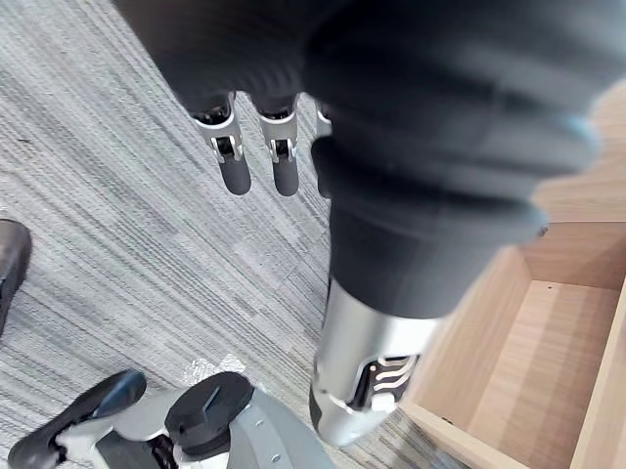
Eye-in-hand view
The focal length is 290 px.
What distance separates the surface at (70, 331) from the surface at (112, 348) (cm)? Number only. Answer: 7
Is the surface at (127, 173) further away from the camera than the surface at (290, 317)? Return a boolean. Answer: False
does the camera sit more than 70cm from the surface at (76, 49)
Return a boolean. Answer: False
